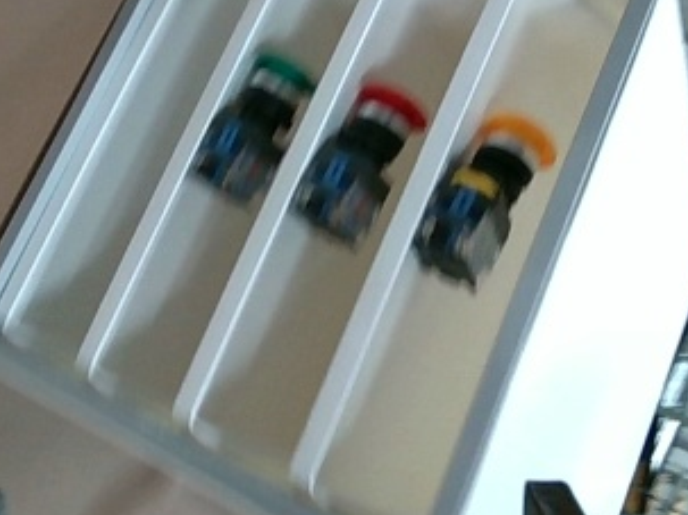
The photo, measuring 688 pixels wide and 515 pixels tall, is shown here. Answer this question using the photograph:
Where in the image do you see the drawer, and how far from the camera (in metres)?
(591, 130), 0.350 metres

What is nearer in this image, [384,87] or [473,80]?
[473,80]

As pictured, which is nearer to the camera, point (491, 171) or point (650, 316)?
point (491, 171)

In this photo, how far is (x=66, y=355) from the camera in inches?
17.75

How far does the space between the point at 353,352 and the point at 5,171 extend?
0.23 metres

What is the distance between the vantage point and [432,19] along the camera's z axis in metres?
0.45

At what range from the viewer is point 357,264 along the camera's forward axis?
0.43 m

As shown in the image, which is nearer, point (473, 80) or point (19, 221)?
point (473, 80)

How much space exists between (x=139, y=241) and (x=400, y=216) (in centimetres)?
13.9

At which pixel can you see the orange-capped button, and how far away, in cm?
(484,196), 39.1 cm

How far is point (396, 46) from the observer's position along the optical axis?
1.462ft

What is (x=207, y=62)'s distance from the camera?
483 millimetres

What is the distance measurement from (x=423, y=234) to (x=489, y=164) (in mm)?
46

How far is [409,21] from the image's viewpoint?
1.463 ft

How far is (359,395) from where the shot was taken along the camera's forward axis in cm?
37.9

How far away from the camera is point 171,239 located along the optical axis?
0.45 meters

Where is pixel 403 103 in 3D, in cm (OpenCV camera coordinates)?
(2.9, -7.6, 42.7)

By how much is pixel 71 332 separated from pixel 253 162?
0.441 feet

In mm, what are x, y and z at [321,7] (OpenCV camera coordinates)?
(-12, -136, 467)
